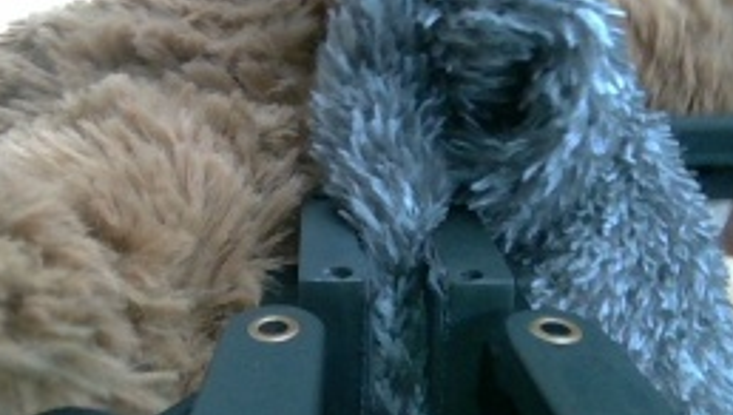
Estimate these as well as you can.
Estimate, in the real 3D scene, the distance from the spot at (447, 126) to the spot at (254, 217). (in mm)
roughly 36 mm
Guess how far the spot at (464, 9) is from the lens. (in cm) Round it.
roughly 10 cm
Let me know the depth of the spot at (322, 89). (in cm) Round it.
roughly 10 cm
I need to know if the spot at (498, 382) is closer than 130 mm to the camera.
yes
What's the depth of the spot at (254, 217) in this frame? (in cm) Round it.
roughly 10 cm
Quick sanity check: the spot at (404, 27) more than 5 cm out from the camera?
yes
